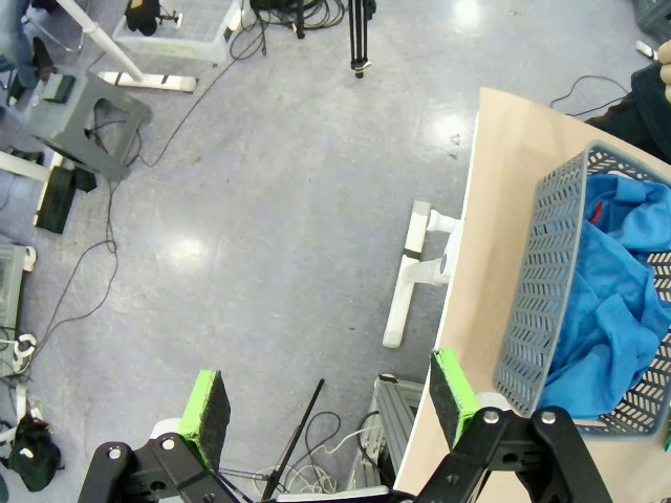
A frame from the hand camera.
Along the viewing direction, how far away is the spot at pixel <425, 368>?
Looks like 4.2 ft.
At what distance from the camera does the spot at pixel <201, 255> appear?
Its depth is about 4.3 ft.
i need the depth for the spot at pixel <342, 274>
That's 4.3 ft.
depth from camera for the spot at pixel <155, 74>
Close to 4.3 ft.
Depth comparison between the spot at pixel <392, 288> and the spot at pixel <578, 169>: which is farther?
I think the spot at pixel <392, 288>.
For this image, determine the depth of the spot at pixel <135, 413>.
Roughly 4.3 ft.
